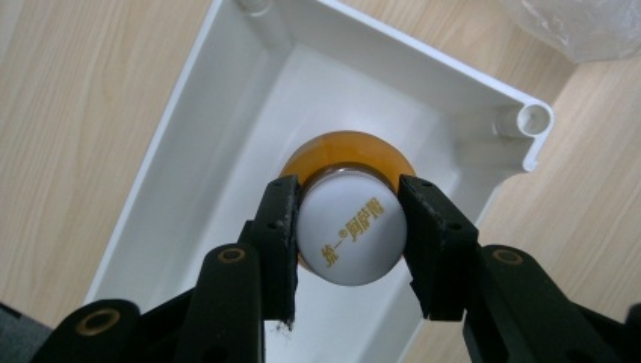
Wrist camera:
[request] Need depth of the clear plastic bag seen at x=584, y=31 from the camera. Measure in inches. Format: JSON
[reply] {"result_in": 7.0}
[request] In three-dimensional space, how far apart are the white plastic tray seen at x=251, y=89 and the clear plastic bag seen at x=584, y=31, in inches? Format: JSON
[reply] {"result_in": 8.4}
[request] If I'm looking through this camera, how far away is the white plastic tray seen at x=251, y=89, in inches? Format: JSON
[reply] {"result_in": 10.1}
